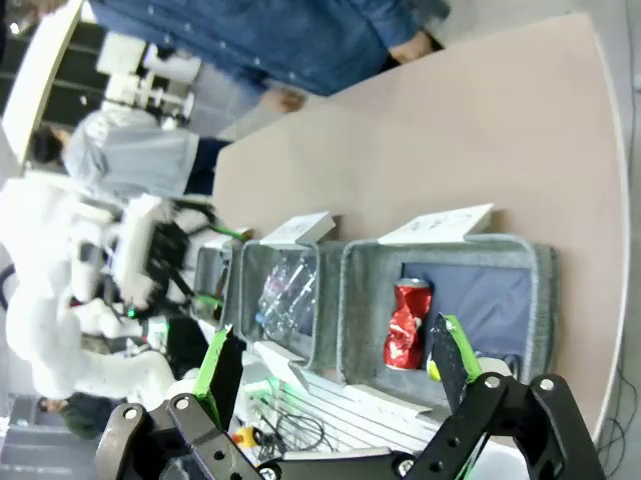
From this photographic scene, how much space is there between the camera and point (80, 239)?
0.362 meters

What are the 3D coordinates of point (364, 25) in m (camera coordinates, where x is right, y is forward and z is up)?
(0.086, 0.637, 0.444)

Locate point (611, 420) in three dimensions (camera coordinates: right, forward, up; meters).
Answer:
(0.925, 0.799, -0.554)

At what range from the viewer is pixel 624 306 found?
30.6 cm

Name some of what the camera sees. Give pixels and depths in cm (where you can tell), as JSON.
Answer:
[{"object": "basket", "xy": [448, 305]}, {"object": "red can", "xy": [406, 326], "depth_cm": 49.9}]

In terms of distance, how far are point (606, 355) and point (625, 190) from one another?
0.192 meters

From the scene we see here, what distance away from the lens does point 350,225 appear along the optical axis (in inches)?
26.87

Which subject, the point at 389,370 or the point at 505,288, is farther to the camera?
the point at 389,370

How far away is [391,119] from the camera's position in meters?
0.626

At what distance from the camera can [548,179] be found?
1.307 ft

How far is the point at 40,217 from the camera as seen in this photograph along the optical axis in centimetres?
35.8

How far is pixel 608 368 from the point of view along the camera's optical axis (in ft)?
1.008

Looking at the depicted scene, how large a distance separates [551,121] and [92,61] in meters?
6.529

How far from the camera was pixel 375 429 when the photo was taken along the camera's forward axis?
2.435ft

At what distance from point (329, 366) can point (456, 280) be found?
0.261 m

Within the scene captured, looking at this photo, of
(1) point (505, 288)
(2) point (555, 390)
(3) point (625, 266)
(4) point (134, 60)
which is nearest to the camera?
(2) point (555, 390)

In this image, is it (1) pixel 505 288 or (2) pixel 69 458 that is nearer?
(1) pixel 505 288

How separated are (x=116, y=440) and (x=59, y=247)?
1.311ft
